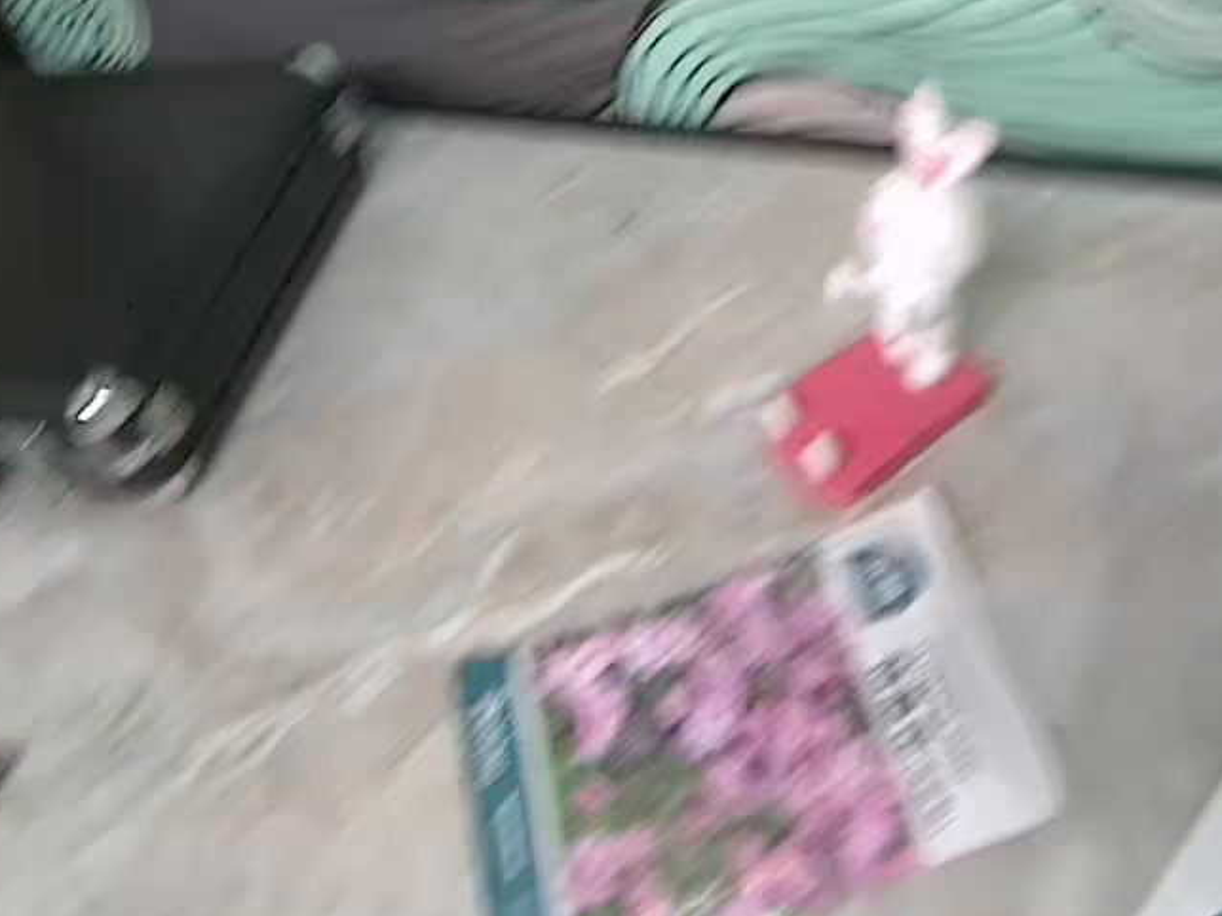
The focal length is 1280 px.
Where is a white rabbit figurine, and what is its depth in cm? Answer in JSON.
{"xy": [913, 221], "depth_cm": 42.7}
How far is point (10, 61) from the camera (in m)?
0.816
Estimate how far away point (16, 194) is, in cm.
58.1
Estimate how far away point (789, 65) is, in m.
0.580
